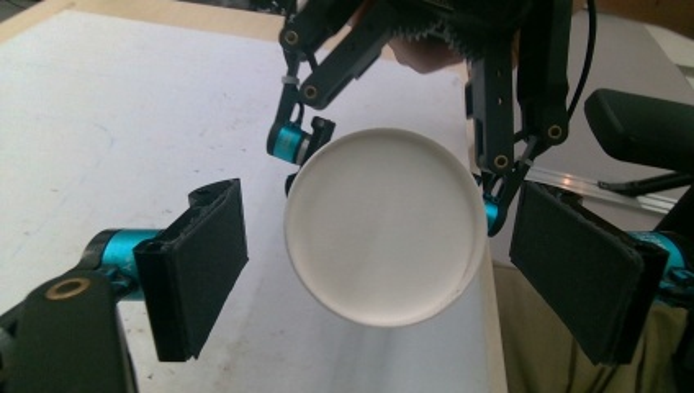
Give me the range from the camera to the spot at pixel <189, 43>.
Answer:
415 millimeters
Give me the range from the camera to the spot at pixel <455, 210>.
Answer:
90 millimeters
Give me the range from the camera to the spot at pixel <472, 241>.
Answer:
89 millimeters
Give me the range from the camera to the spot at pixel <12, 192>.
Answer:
257 millimeters
